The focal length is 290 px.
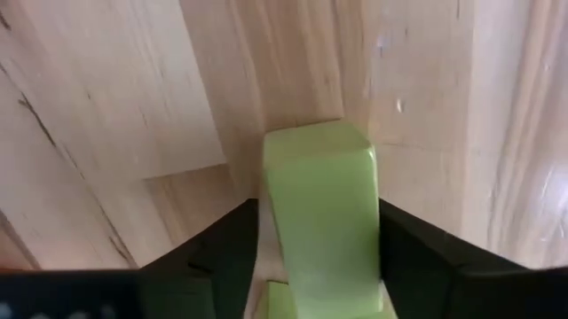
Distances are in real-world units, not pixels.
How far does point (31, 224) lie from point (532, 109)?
0.19 m

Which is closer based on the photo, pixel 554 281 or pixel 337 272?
pixel 554 281

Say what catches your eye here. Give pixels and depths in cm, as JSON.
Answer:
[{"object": "yellow-green block", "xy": [320, 195], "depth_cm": 8.2}]

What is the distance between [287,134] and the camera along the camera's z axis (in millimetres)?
96

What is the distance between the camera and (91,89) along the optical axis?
0.305 ft

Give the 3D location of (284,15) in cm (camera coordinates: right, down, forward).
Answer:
(-0.2, -4.5, 8.8)

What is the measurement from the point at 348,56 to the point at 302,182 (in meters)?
0.04

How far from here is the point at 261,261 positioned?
0.12m

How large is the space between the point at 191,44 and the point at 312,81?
0.04m

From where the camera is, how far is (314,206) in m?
0.08

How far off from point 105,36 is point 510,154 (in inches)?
5.84

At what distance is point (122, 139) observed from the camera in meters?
0.10

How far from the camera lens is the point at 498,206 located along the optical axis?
119 millimetres

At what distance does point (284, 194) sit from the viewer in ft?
0.27

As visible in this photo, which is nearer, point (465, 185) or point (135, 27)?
point (135, 27)

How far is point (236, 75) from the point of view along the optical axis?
0.308 ft

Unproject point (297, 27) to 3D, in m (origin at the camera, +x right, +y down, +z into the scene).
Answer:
(0.003, -0.042, 0.089)

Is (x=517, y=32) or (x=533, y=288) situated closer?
(x=533, y=288)
